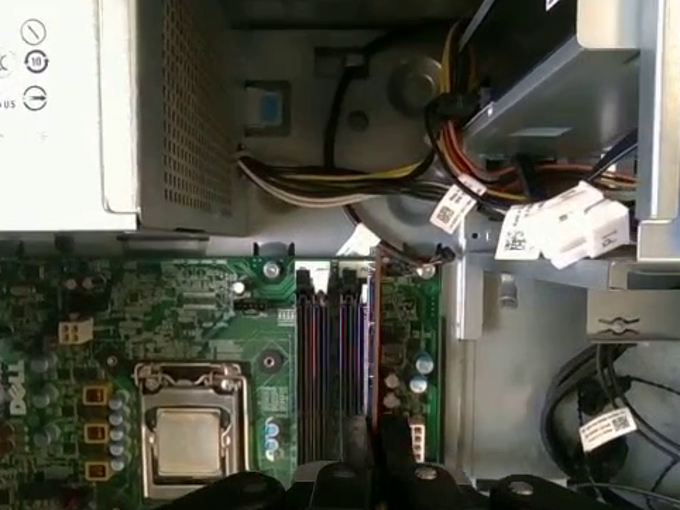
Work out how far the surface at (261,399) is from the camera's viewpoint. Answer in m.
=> 0.263 m
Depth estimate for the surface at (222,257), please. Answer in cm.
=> 26.2 cm
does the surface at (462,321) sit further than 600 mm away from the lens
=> No
